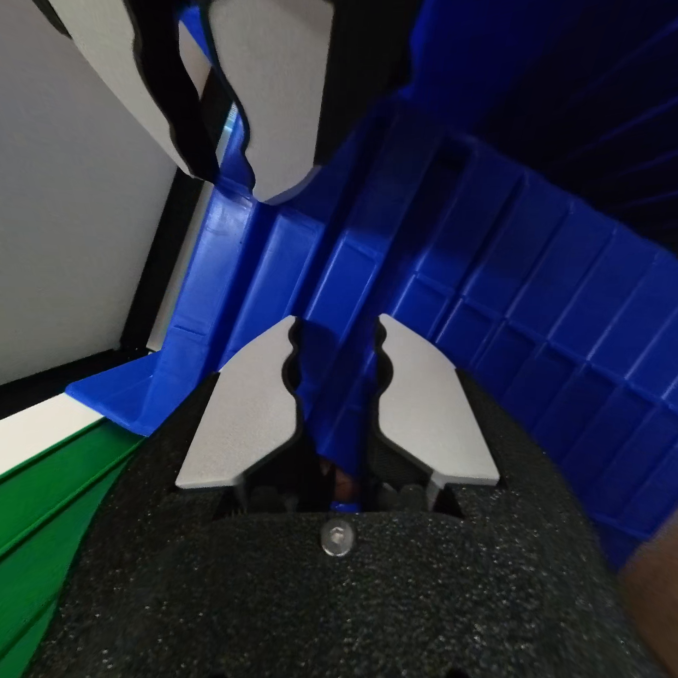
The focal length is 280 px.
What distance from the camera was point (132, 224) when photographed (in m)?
0.552

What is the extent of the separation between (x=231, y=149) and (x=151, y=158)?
55.5 cm

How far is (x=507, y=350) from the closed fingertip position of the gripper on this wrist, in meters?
0.098

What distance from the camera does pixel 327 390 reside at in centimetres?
15.7

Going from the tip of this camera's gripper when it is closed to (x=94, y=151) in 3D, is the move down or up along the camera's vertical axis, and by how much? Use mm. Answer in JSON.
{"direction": "up", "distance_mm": 268}

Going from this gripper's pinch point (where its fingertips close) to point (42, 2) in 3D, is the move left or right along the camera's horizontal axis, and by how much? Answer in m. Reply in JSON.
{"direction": "left", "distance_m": 0.073}

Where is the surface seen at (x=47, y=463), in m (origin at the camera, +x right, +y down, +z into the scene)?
(-0.142, 0.061, 0.139)

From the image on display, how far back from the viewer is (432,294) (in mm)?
152

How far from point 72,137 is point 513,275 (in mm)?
560

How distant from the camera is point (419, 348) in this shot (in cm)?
10.4

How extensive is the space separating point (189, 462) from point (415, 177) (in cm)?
14.4

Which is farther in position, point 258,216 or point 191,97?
point 258,216

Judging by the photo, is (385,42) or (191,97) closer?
(385,42)

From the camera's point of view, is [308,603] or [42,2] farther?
[42,2]

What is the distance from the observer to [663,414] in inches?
6.65

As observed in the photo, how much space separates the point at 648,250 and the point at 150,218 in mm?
737

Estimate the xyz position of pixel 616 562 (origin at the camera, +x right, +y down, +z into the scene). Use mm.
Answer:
(187, 150, 192)

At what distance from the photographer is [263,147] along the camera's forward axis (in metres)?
0.090

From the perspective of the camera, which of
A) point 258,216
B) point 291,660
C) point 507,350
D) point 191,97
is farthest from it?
point 507,350

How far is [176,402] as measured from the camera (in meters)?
0.151

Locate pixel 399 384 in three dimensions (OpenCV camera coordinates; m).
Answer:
(0.019, 0.014, 0.088)

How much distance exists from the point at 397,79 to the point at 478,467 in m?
0.101

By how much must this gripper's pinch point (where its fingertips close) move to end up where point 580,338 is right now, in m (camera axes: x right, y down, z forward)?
(0.135, 0.008, 0.014)

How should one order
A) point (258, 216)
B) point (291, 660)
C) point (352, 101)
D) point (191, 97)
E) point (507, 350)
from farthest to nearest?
point (507, 350)
point (258, 216)
point (191, 97)
point (352, 101)
point (291, 660)

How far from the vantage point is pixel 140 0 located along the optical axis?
6.4 centimetres

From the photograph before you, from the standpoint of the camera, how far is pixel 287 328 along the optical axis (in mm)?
117

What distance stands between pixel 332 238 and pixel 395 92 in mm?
67
